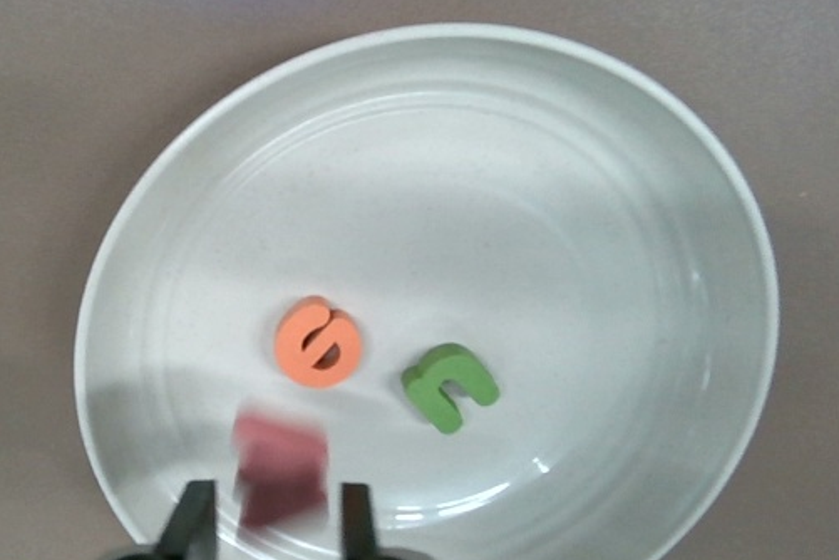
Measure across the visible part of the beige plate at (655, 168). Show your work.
Real size ≈ 19.2 cm
Edges: (76, 384), (776, 275)
Size in pixels = √((776 - 76)² + (384 - 275)²) = 708 px
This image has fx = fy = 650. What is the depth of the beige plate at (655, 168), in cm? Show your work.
Distance from the camera = focal length × real size / size in pixels = 650 × 19.2 / 708 = 17.6 cm
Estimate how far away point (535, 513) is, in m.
0.222
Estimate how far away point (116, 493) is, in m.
0.189
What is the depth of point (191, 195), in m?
0.173
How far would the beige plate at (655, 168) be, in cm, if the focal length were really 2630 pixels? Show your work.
Distance from the camera = focal length × real size / size in pixels = 2630 × 19.2 / 708 = 71.3 cm
